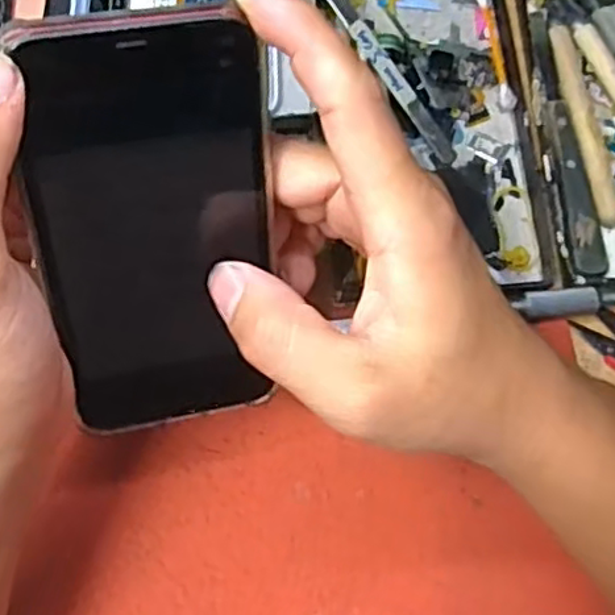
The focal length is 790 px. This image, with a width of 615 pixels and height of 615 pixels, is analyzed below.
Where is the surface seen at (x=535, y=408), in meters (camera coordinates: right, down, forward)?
(0.071, 0.031, 0.257)

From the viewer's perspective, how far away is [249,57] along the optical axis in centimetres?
22.3

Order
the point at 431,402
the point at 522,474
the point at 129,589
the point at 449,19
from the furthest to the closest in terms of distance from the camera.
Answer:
the point at 449,19 → the point at 129,589 → the point at 522,474 → the point at 431,402

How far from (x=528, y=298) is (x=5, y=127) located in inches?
9.24

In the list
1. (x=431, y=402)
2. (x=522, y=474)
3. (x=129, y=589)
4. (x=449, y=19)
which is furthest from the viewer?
(x=449, y=19)

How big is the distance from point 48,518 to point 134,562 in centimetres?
4.0

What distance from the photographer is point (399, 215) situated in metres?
0.228

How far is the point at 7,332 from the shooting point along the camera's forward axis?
0.199m

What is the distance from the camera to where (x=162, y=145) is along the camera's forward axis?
0.769ft

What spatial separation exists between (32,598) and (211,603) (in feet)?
0.233

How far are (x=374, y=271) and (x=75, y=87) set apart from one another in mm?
103

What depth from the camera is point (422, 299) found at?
0.235 metres

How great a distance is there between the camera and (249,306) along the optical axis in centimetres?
23.9

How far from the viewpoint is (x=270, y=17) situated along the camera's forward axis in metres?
0.210

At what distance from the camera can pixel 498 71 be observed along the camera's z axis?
0.383 m

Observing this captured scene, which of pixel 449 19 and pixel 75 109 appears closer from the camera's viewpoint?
pixel 75 109

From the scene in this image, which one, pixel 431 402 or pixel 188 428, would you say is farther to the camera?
pixel 188 428

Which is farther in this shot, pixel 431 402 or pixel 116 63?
pixel 431 402

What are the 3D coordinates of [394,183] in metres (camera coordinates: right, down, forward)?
(0.025, -0.036, 0.225)

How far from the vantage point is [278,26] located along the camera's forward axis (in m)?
0.211

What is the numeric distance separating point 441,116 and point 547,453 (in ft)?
0.598

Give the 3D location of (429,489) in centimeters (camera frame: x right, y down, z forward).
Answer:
(5.0, 7.3, 33.8)

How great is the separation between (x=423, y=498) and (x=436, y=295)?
130 millimetres
